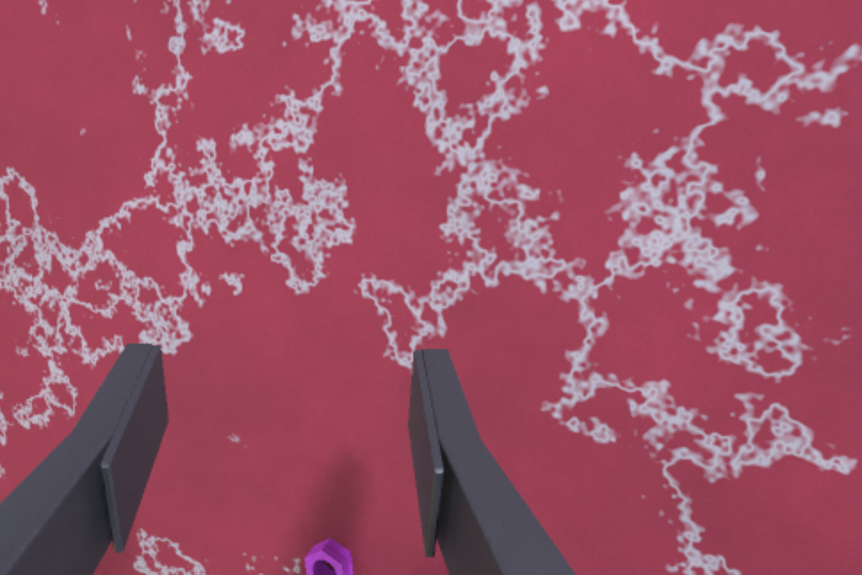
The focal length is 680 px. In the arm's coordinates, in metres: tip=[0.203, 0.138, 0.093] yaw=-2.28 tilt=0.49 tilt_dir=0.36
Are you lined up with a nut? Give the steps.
Nut: at (321, 572)
Going straight down, the gripper lands at: (366, 325)
Gap right in the image ≈ -0.012 m
Gap up in the image ≈ -0.081 m
Image right, in the arm's axes = (cos(yaw), sin(yaw)) = (cos(-2.28), sin(-2.28)) = (-0.651, -0.759)
Image up, in the arm's axes = (-sin(yaw), cos(yaw)) = (0.759, -0.651)
Move = gap right * image right + gap up * image up = -0.012 * (-0.651, -0.759) + (-0.081) * (0.759, -0.651) = (-0.054, 0.062) m
Target = tip + move = (0.203, 0.138) + (-0.054, 0.062) = (0.149, 0.200) m
Length of the move = sqrt((-0.054)^2 + 0.062^2) = 0.082 m
Lined up (within 0.02 m)? 0.082 >= 0.02, so no
